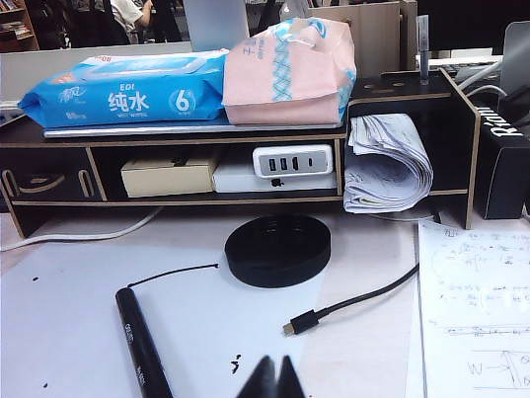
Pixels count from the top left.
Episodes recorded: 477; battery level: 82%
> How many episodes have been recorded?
477 episodes have been recorded.
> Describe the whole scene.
A cluttered white desk has a dark wooden shelf along its back, with soft packs on top and boxes and rolled papers in its compartments. Various small items and a cable lie on the desk in front, beside a sheet of handwritten notes. The tips of a dark gripper show at the bottom edge.
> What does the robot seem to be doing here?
Possibly handling items on a desk
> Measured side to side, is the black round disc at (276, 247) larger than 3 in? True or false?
True.
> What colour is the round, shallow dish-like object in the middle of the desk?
Black
